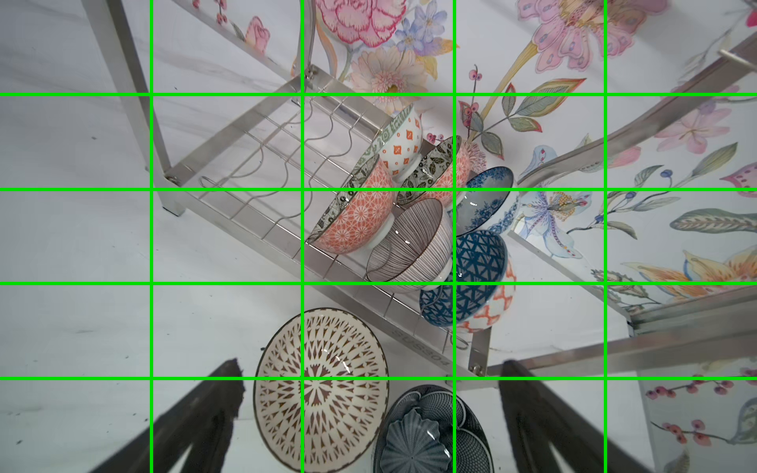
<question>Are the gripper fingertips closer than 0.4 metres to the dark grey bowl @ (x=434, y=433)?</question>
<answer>Yes</answer>
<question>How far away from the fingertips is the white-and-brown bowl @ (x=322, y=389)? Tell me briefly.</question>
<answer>Roughly 0.196 metres.</answer>
